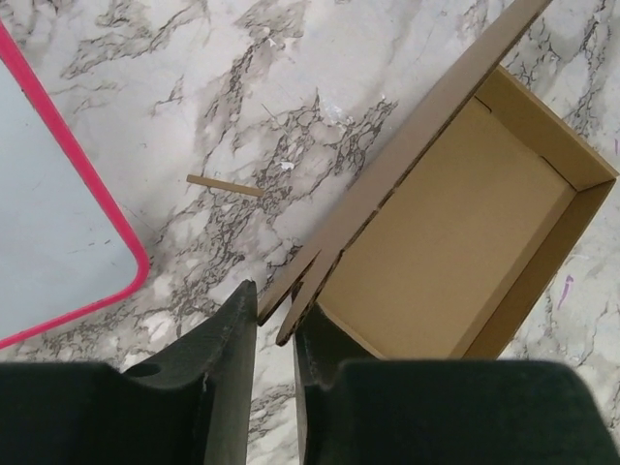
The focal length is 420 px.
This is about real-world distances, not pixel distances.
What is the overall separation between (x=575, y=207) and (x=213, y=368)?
0.311m

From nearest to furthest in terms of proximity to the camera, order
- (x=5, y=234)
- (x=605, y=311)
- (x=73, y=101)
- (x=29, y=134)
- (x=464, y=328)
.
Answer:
(x=29, y=134) → (x=5, y=234) → (x=73, y=101) → (x=464, y=328) → (x=605, y=311)

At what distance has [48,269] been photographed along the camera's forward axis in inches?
7.73

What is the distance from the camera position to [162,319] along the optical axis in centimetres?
25.7

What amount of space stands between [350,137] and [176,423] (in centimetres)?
26.2

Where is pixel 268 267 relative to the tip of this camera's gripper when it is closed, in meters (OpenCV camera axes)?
(-0.014, 0.002, 0.124)

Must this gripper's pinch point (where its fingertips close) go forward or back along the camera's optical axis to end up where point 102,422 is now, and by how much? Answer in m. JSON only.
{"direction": "back", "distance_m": 0.115}

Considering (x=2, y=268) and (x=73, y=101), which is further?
(x=73, y=101)

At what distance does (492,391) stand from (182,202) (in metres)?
0.254

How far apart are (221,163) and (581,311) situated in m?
0.281

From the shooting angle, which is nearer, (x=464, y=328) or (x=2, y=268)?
(x=2, y=268)

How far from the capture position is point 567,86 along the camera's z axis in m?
0.329

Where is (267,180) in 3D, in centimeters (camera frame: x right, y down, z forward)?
(-2.8, -3.4, 27.8)

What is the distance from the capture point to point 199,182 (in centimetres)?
26.8

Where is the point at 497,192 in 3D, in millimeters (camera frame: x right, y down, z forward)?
(133, -29, 303)

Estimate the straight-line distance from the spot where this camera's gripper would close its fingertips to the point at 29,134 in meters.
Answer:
0.110

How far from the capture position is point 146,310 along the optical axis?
0.839ft

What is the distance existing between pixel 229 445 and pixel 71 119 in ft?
0.827

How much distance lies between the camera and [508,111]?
294 mm

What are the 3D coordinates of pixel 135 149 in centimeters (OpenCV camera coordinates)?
(-11.2, -5.3, 26.3)

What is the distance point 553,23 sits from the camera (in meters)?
0.332

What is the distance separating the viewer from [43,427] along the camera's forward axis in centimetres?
3.0

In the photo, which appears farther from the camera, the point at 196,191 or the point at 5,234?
the point at 196,191

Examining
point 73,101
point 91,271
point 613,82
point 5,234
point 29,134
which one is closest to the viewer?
point 29,134

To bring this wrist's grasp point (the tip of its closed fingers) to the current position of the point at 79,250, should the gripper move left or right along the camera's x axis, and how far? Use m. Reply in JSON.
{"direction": "left", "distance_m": 0.098}

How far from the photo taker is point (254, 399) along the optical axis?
0.263 meters

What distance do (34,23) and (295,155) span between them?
0.610 feet
